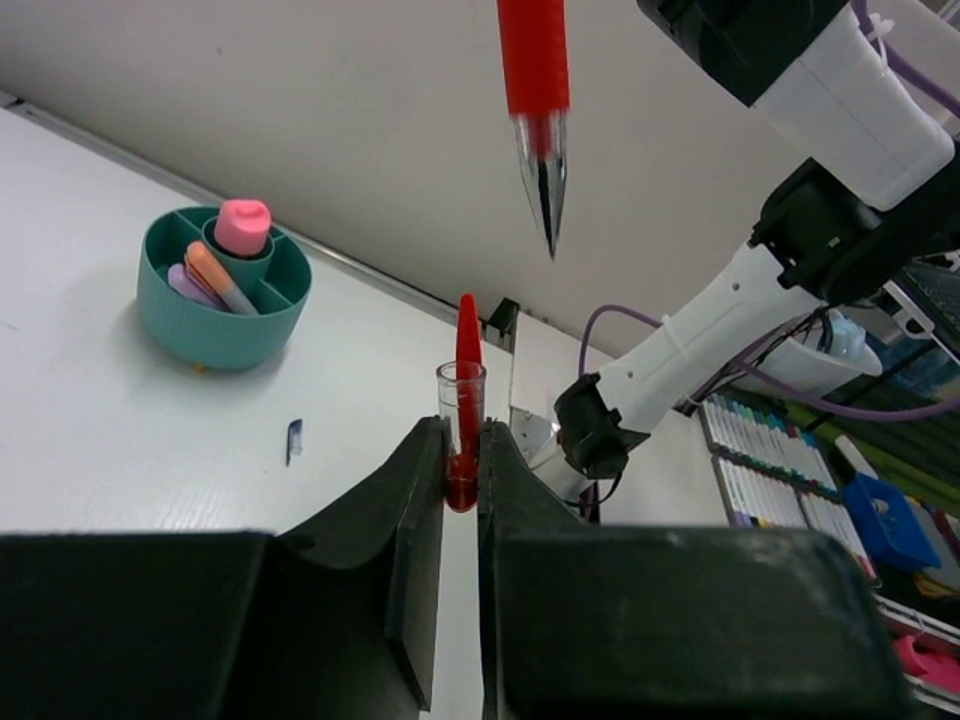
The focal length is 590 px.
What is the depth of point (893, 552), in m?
2.34
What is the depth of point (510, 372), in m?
0.79
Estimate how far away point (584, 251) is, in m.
0.83
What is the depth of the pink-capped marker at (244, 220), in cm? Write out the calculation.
Actual size ~ 4.9 cm
Opposite edges: (233, 254), (251, 200)
Apparent size = sqrt((251 - 233)**2 + (254 - 200)**2) = 57 px
Depth = focal length * actual size / apparent size = 590 * 4.9 / 57 = 50.7 cm
